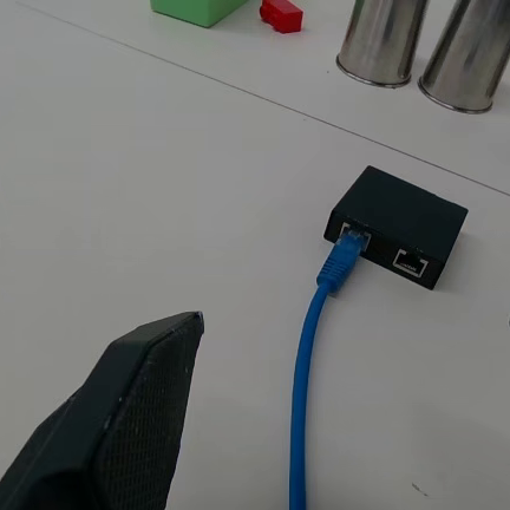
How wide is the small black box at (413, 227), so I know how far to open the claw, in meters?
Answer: approx. 0.053 meters
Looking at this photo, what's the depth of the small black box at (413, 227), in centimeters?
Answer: approx. 21.2 centimeters
